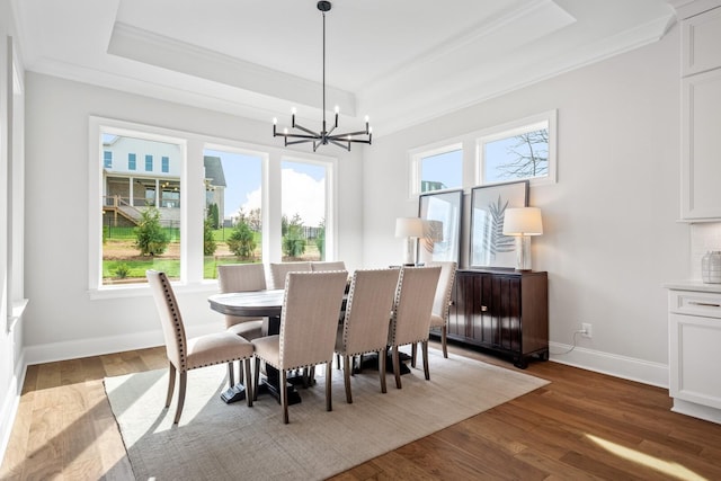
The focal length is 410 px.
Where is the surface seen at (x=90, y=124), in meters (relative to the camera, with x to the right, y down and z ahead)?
(-2.80, -1.21, 4.21)

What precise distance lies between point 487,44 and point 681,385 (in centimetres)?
320

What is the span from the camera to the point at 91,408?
283 centimetres

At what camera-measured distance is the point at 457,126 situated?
4.98 metres

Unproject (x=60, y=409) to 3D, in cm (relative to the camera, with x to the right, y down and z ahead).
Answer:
(-208, 117, 281)

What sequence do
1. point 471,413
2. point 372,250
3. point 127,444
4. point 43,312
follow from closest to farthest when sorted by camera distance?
1. point 127,444
2. point 471,413
3. point 43,312
4. point 372,250

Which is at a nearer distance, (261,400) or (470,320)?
(261,400)

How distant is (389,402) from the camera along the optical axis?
294 cm

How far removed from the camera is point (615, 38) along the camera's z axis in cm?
349

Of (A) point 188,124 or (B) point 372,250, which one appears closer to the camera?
(A) point 188,124

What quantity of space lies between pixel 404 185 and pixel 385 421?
372 centimetres

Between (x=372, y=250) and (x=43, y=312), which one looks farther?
(x=372, y=250)

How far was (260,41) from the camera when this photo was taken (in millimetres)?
3979

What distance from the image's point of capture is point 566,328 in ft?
12.7

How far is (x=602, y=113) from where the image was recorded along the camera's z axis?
3.65 metres

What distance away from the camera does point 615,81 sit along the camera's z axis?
141 inches

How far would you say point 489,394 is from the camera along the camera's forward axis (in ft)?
10.1

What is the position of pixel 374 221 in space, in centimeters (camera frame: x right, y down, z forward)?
(22, -30, 626)

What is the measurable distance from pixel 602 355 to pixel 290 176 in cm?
437

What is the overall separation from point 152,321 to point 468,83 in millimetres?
4432

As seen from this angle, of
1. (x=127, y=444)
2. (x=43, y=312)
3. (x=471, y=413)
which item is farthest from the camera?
(x=43, y=312)

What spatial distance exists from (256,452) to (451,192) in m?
3.72

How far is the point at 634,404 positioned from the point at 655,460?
2.73 feet
